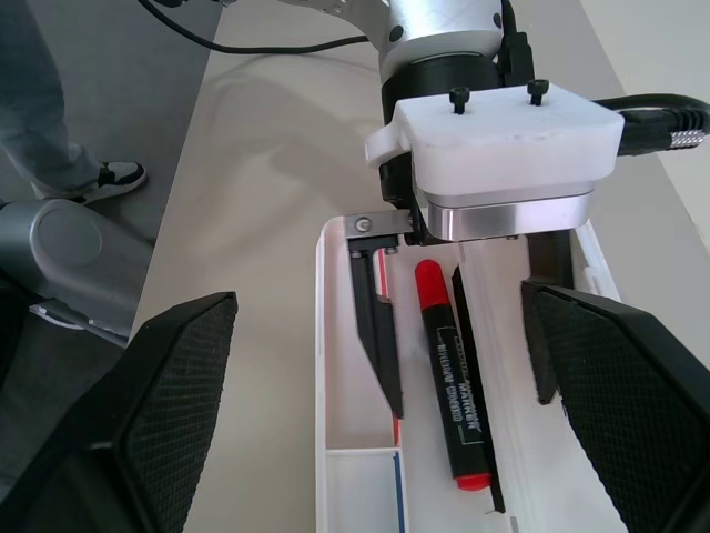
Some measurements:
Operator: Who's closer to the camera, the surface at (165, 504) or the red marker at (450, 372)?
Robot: the surface at (165, 504)
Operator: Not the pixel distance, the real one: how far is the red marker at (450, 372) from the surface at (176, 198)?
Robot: about 21.2 centimetres
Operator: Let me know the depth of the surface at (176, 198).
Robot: about 30.1 centimetres
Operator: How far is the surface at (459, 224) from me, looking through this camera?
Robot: about 10.9 centimetres
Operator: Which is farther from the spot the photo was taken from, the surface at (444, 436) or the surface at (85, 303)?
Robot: the surface at (85, 303)
